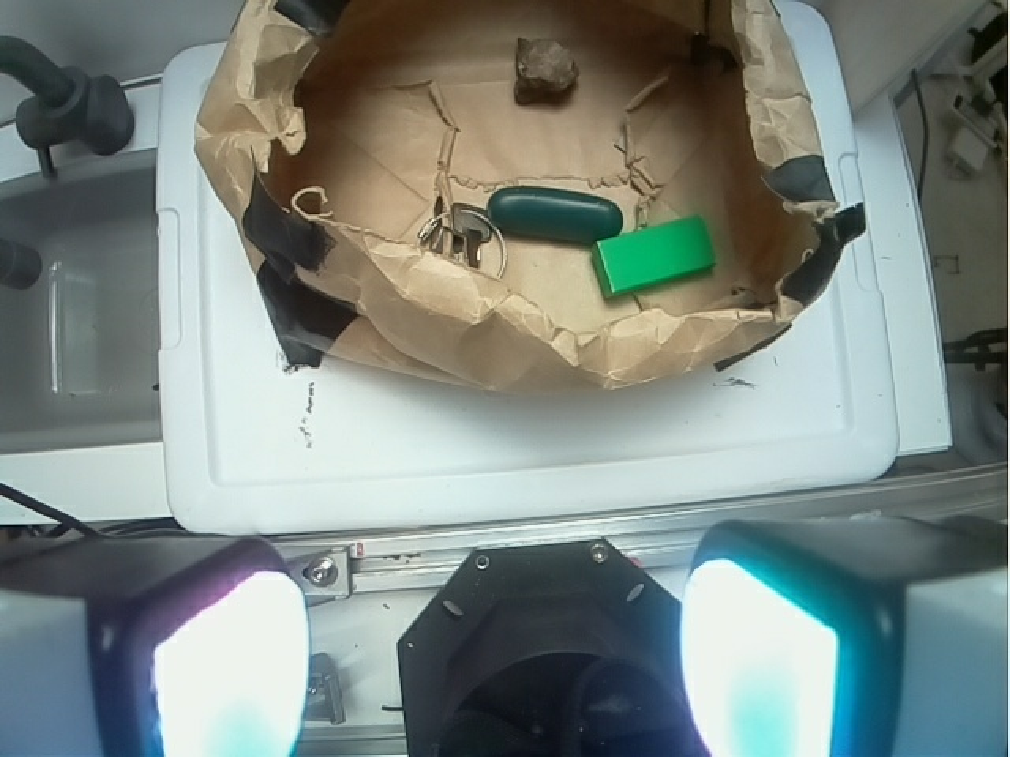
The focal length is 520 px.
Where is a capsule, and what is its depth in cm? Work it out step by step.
Pixel: (554, 213)
Opposite edges: (486, 207), (622, 223)
Apparent size = √((622 - 486)² + (223 - 207)²) = 137 px
Physical size ≈ 7.4 cm
Depth = focal length × physical size / apparent size = 520 × 7.4 / 137 = 28.1 cm
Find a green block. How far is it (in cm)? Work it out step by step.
Pixel: (652, 256)
Opposite edges: (597, 271), (710, 241)
Apparent size = √((710 - 597)² + (271 - 241)²) = 117 px
Physical size ≈ 6.4 cm
Depth = focal length × physical size / apparent size = 520 × 6.4 / 117 = 28.4 cm
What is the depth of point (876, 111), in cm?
28.8
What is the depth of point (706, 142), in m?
0.292
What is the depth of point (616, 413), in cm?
27.3
